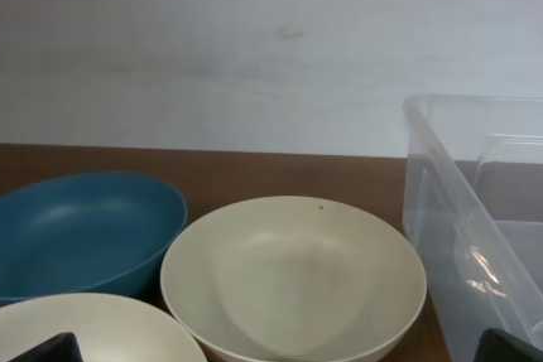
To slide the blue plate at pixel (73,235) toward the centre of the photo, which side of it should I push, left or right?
Left.
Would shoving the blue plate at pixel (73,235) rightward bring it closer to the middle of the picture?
Yes.
